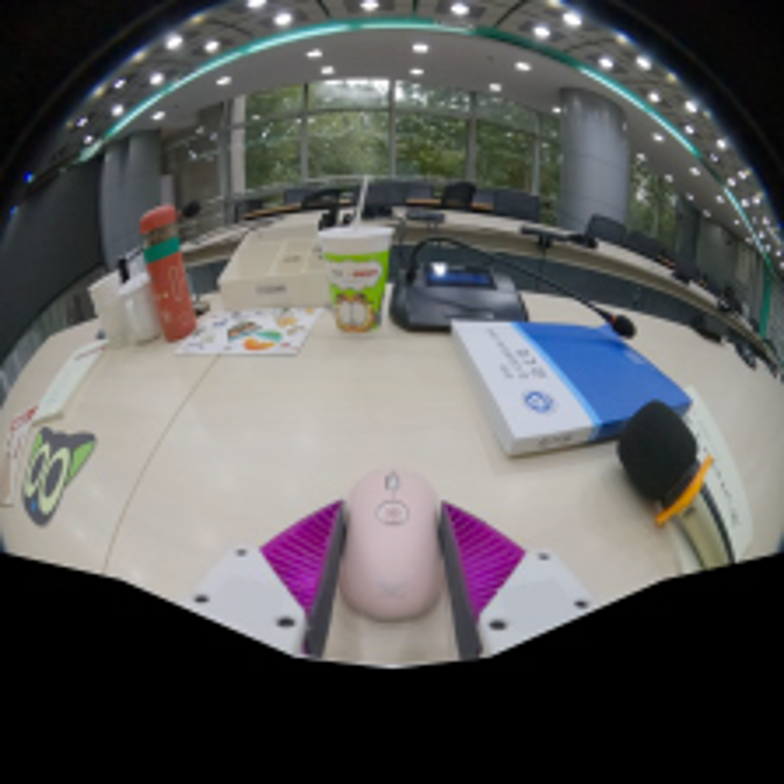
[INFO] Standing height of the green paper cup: 134 millimeters
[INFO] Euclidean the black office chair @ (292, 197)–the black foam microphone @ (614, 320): 4347 millimeters
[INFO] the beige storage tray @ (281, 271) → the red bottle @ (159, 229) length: 230 millimeters
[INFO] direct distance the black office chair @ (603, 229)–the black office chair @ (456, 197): 1648 millimeters
